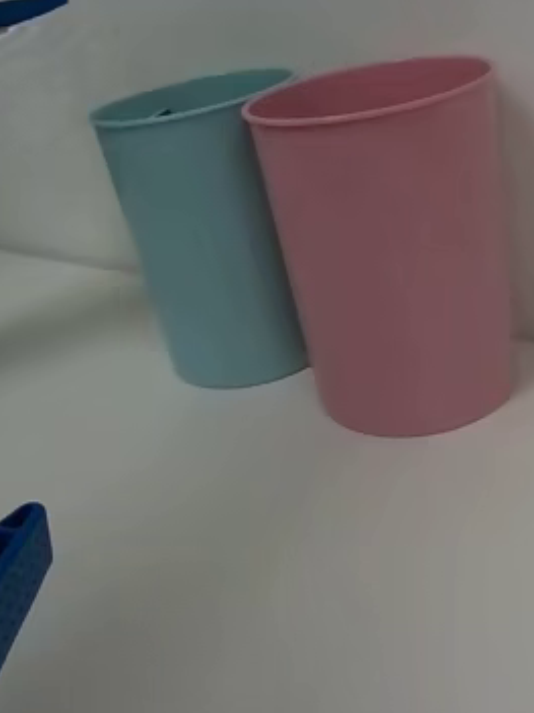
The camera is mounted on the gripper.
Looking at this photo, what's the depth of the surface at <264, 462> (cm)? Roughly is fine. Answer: 56 centimetres
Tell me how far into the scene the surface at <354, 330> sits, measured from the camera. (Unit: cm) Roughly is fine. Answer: 52 centimetres
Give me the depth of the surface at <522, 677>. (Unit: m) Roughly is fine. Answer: 0.36 metres
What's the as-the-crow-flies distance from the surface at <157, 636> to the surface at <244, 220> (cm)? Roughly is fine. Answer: 29 centimetres
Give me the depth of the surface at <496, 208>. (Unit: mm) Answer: 496 millimetres
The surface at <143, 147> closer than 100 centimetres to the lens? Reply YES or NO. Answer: YES
